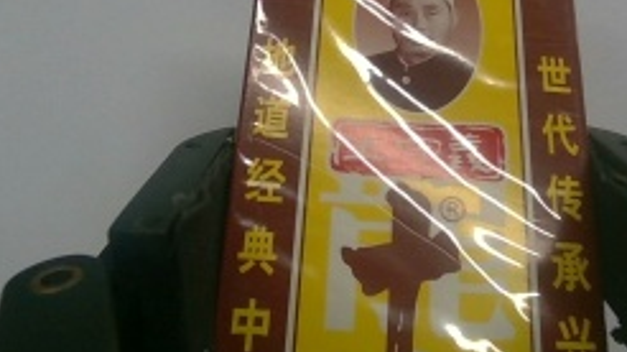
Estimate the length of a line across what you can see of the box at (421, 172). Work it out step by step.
Actual size ≈ 5.6 cm
Opposite edges: (236, 168), (588, 176)
Apparent size = √((588 - 236)² + (176 - 168)²) = 352 px
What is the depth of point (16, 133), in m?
0.163
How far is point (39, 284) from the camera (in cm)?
6.4
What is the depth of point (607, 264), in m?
0.084
